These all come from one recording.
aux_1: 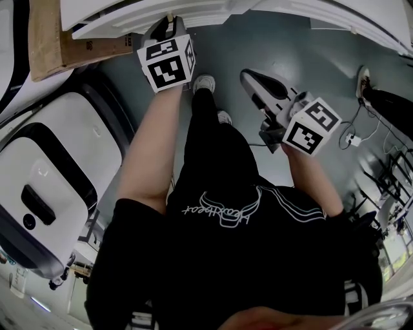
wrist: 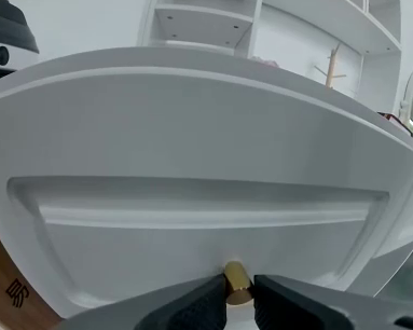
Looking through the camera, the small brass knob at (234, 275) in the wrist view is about 0.09 metres away.
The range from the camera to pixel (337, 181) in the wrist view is 0.09 metres.
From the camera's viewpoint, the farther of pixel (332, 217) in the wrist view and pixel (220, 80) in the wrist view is pixel (332, 217) in the wrist view.
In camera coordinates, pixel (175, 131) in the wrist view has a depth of 0.09 metres.
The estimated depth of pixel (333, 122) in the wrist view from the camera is 0.09 metres.
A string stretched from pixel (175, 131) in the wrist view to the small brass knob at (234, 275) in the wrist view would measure 0.10 metres.
